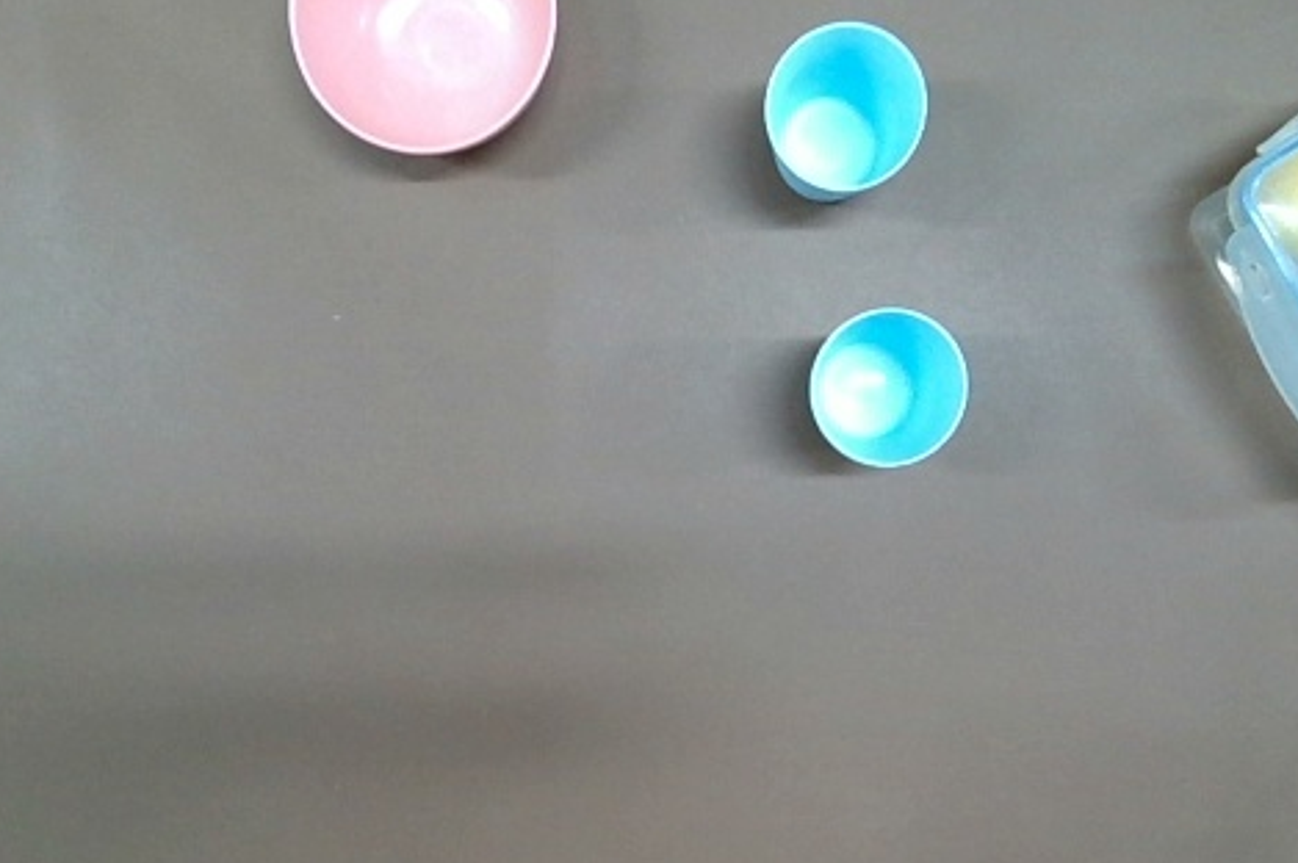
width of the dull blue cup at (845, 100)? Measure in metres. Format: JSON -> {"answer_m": 0.082}
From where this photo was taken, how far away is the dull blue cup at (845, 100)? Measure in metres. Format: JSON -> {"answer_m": 0.579}
